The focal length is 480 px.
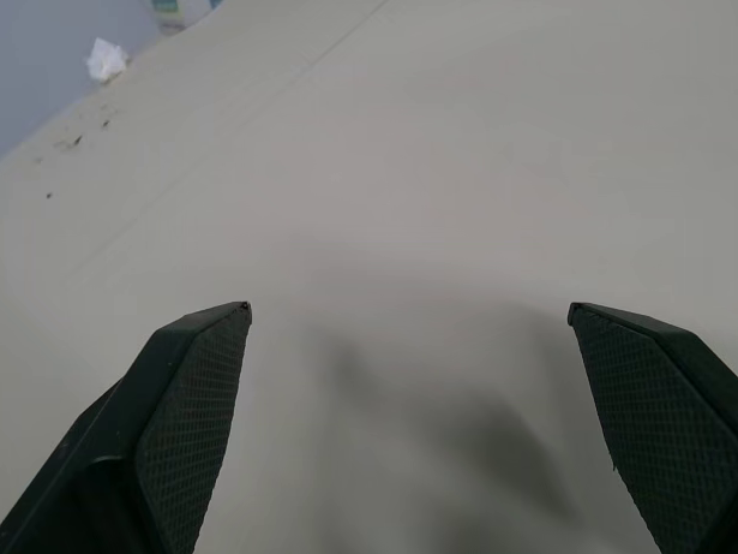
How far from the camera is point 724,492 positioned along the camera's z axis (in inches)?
2.38

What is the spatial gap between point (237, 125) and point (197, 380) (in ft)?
0.829

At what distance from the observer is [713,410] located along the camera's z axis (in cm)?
6.1

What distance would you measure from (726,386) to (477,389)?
56 millimetres

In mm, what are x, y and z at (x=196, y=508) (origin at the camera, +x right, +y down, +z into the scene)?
(-26, 35, 70)

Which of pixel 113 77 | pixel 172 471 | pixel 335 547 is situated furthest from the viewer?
pixel 113 77

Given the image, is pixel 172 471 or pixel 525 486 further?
pixel 525 486

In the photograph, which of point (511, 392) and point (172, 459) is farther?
point (511, 392)

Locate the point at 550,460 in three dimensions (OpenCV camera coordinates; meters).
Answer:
(0.038, 0.039, 0.099)

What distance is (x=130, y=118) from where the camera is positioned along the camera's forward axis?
0.408 metres

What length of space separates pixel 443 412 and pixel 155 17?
1.913 feet

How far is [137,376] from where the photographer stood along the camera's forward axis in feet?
0.213

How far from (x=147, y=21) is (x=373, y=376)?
1.926ft

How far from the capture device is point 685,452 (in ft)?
0.212

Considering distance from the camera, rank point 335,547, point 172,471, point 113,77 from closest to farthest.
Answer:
point 172,471
point 335,547
point 113,77

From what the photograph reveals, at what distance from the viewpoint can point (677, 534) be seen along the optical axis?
6.7 cm

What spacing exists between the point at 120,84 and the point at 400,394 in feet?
1.706

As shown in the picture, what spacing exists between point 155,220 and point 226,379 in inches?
7.84

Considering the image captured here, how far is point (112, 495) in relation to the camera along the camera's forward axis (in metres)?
0.056

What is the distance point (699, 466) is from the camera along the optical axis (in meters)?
0.063

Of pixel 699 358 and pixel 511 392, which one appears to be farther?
pixel 511 392

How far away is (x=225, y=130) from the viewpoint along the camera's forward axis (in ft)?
0.976

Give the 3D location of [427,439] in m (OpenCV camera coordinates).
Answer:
(0.014, 0.038, 0.111)
